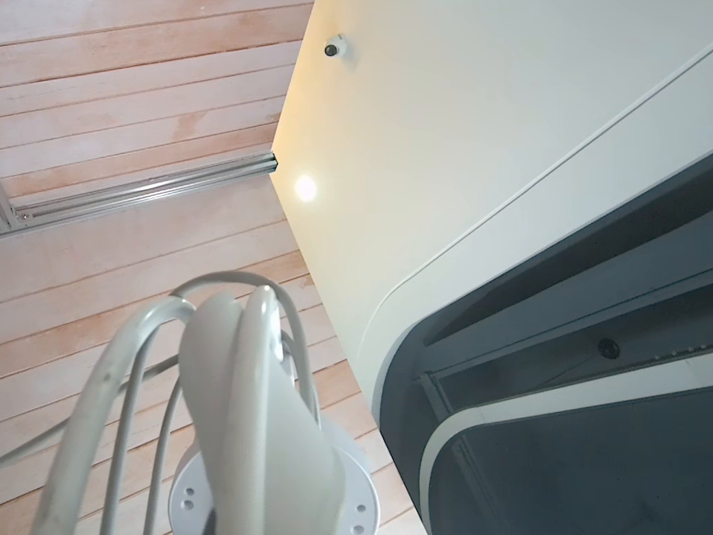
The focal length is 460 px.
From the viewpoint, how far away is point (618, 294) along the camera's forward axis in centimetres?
219.3

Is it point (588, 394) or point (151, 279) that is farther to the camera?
point (588, 394)

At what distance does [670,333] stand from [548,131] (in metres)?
1.22

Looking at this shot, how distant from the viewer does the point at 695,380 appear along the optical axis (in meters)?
1.59

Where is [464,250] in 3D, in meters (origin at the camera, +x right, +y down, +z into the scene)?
(0.436, -0.070, 2.190)

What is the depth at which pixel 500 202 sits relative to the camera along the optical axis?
197.1 centimetres

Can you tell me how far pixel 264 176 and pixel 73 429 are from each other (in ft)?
3.30

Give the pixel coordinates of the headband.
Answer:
(260, 409)

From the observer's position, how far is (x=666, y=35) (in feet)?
4.71

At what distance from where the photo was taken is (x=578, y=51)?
1598mm

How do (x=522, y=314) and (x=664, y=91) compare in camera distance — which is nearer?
(x=664, y=91)

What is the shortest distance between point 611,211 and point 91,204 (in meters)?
1.56

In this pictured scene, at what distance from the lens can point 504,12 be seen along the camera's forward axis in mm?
1724

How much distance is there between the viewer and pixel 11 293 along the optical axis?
0.72 m

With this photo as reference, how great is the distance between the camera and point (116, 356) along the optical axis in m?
0.10

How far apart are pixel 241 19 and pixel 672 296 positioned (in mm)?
1977

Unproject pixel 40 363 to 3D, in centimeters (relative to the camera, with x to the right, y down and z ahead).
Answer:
(-55.7, 16.0, 70.8)

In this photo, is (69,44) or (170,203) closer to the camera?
(69,44)
